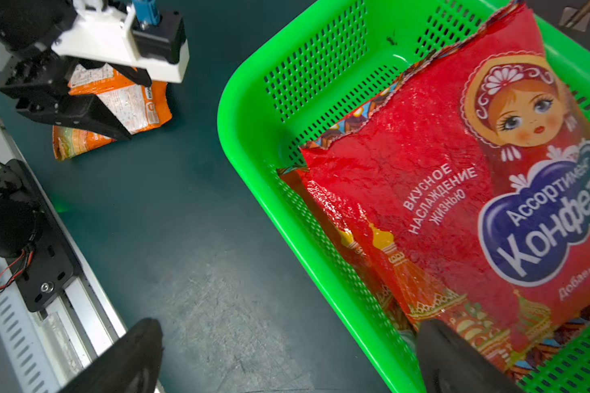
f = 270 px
Question: What is the full left/right, up/down, forward/back move of the jaws toward the bright green plastic basket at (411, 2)?
A. right 5.2 inches, down 4.6 inches, forward 10.8 inches B. left 5.2 inches, up 4.6 inches, forward 10.8 inches C. right 5.2 inches, up 4.6 inches, forward 10.8 inches D. left 5.2 inches, down 4.6 inches, forward 10.8 inches
Answer: C.

Question: Quick one: lateral offset from the jaws to the red candy bag at (466, 175)?
A. right 5.4 inches B. left 5.4 inches
Answer: A.

Question: What forward distance along the tool axis separates the fingertips from the red candy bag at (466, 175)?
A. 5.0 inches B. 9.3 inches
Answer: A.

